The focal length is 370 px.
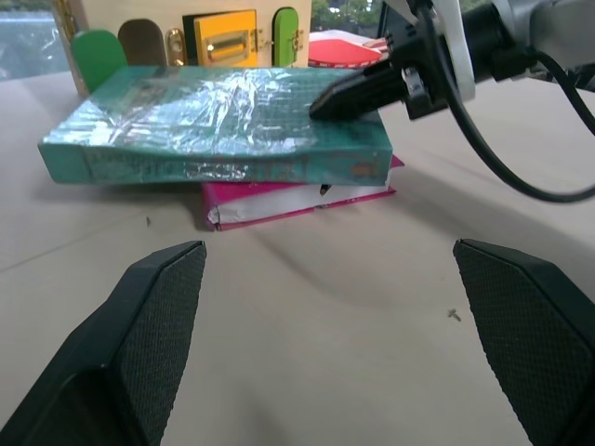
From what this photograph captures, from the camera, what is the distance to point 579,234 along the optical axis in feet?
0.871

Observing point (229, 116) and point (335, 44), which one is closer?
point (229, 116)

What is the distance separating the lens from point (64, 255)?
0.224 metres

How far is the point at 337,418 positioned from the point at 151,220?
0.584 feet

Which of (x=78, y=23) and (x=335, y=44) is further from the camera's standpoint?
(x=335, y=44)

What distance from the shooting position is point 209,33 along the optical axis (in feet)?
1.265

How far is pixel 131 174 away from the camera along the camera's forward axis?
240 millimetres

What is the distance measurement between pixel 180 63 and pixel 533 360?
42.5cm

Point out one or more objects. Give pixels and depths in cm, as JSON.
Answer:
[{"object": "thinner magenta-pink book", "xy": [297, 196], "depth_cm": 26.4}]

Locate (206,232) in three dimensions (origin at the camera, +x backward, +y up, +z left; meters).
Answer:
(-0.250, -0.004, 0.061)

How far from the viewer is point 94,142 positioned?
0.764 feet

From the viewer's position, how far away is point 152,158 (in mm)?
235

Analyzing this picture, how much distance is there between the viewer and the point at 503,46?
22.4 cm

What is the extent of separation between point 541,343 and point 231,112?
258mm

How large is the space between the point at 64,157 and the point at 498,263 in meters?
0.252

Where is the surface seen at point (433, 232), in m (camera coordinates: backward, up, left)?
(-0.263, -0.004, -0.098)

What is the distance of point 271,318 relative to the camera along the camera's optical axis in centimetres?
19.6
